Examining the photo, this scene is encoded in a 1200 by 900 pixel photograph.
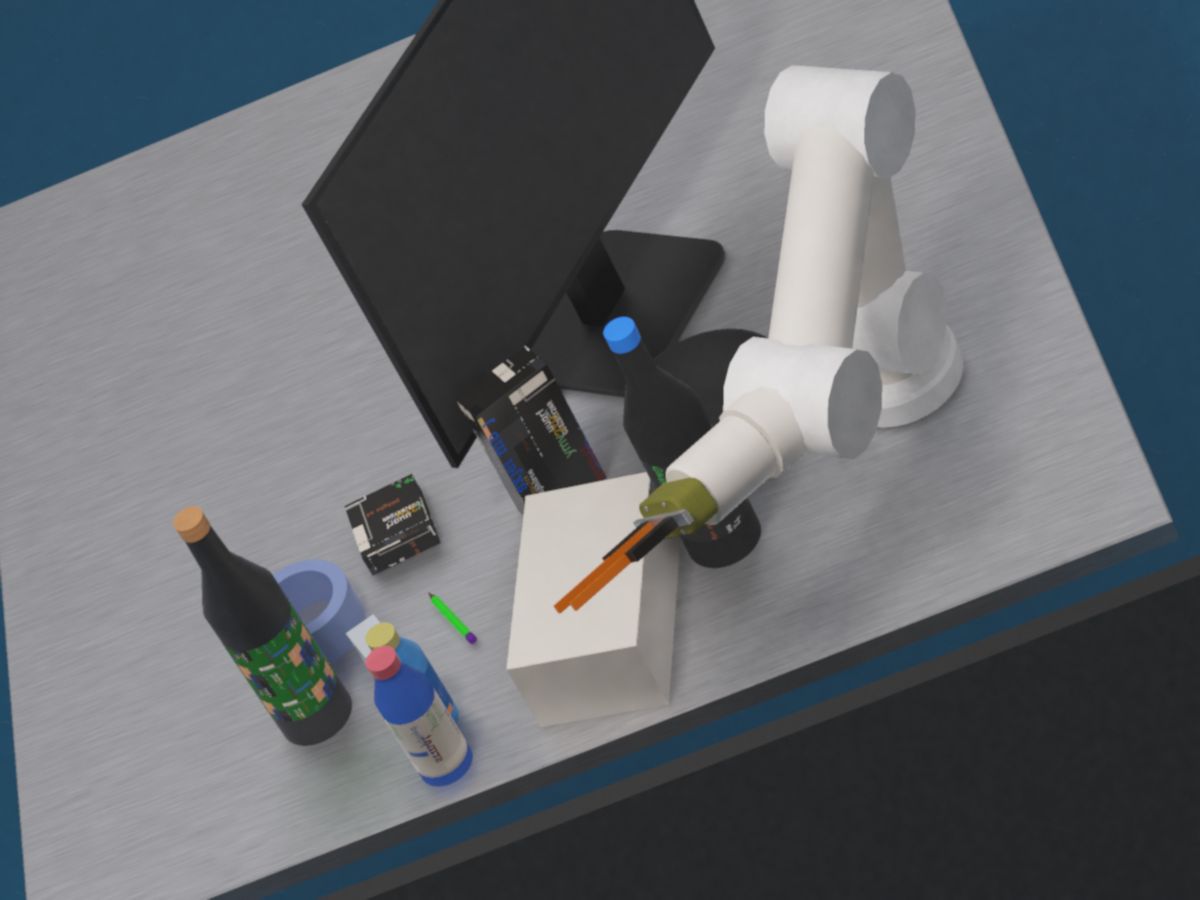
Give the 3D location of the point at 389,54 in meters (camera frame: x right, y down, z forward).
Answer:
(-0.247, -0.465, 4.272)

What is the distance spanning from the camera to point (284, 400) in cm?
391.8

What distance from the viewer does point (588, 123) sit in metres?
3.71

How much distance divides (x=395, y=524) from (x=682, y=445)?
40.6 cm

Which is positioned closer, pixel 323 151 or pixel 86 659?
pixel 86 659

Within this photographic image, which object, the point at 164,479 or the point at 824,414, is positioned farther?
the point at 164,479

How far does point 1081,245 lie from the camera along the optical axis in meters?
4.73

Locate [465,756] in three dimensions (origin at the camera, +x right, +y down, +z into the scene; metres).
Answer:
(-0.128, 0.291, 3.452)

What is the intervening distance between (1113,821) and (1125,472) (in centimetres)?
44.9

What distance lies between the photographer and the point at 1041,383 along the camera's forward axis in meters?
3.53

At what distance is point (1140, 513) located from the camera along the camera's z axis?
3.38m

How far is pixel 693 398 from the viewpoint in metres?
3.41

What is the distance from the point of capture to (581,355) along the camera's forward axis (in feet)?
12.41

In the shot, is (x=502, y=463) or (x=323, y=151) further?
(x=323, y=151)

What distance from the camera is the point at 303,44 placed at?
5643 mm

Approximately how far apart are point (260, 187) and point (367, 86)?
18.0 cm

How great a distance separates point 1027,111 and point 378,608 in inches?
64.69

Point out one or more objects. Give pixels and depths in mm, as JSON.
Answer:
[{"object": "bottle", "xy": [266, 637], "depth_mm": 3447}]
